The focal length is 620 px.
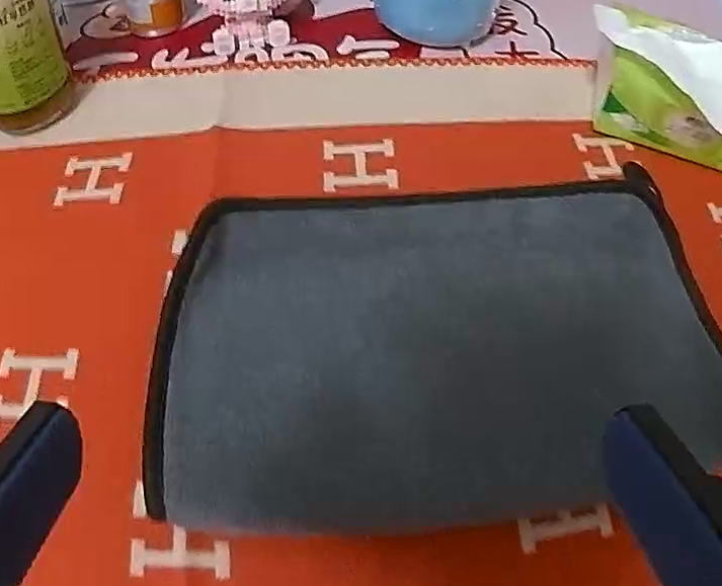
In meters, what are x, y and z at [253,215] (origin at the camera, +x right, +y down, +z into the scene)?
(-0.061, -0.044, 0.346)

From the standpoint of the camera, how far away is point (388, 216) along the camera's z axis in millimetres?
353

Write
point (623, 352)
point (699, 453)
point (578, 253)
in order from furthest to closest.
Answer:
1. point (578, 253)
2. point (623, 352)
3. point (699, 453)

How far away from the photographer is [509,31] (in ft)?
1.61

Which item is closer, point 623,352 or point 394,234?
point 623,352

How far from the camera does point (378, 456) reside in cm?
27.0

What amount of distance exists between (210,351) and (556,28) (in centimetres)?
41.3

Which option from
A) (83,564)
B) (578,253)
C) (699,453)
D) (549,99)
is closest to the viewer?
(83,564)

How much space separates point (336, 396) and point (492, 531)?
3.79 inches

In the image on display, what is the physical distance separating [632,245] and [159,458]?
27.8 cm

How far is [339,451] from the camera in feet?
0.89

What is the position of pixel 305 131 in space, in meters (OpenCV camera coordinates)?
(-0.037, -0.108, 0.406)

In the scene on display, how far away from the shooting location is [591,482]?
26.6cm

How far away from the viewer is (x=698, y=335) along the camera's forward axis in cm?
30.6

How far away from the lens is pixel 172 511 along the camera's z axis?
0.790 ft

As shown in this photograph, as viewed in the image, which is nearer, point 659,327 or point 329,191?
point 659,327

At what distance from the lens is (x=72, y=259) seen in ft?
1.11

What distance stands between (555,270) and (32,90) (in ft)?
1.17

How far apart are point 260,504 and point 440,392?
99 millimetres

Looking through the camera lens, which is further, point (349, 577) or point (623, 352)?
point (623, 352)

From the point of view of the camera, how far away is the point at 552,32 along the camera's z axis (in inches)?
19.45

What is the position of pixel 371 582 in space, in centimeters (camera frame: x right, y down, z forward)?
(0.5, 12.6, 25.1)

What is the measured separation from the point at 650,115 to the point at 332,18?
0.892 feet
